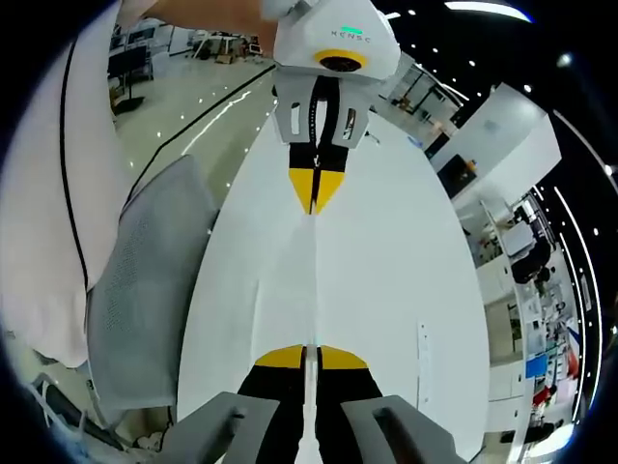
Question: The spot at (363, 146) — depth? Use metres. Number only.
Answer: 0.891

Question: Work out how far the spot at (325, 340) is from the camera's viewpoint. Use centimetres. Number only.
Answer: 38.9

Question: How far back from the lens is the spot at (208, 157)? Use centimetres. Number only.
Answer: 180.3

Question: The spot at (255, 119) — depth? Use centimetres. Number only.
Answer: 245.0

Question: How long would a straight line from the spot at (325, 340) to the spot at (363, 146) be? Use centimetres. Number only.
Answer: 88.6

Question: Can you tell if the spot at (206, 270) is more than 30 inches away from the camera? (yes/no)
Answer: No

